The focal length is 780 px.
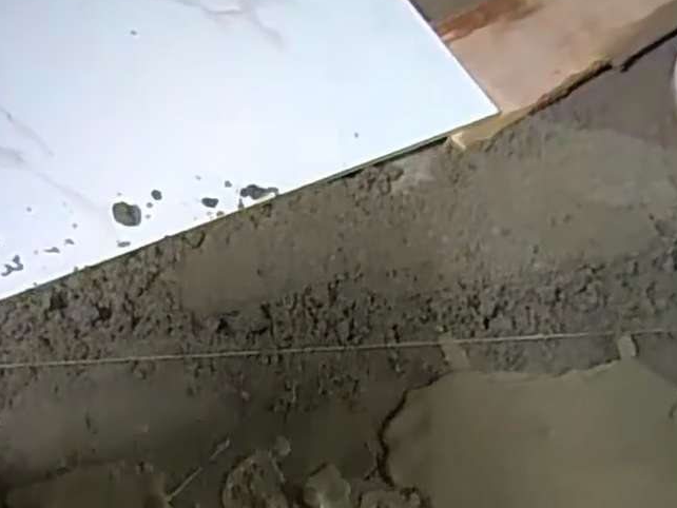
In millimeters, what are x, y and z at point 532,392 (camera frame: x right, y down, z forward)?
(149, 112, 630)

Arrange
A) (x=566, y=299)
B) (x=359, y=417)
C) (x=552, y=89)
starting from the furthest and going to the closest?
(x=552, y=89) > (x=566, y=299) > (x=359, y=417)

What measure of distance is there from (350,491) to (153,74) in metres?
0.454

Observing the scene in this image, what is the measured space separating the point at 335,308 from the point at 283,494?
0.168m

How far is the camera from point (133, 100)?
75.2cm

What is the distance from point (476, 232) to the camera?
730 millimetres

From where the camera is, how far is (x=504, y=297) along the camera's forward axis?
0.681 m

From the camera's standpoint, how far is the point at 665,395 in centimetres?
64.8

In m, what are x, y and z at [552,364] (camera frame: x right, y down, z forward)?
(0.169, 0.092, 0.649)

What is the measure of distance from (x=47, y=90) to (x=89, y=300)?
244mm

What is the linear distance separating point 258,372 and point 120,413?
0.371 feet

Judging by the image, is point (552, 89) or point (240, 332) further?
point (552, 89)

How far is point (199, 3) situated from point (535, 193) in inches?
15.40

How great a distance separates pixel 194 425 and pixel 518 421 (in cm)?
25.0

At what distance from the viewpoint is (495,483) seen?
583 mm

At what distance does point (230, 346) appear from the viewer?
0.614m

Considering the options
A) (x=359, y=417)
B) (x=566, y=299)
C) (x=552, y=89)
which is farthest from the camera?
(x=552, y=89)

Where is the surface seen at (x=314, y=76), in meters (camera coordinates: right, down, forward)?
(-0.028, -0.173, 0.796)

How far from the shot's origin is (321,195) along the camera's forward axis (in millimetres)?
726

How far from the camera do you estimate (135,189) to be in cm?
68.2

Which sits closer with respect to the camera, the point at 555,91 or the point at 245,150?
the point at 245,150

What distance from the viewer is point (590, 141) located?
2.695 ft
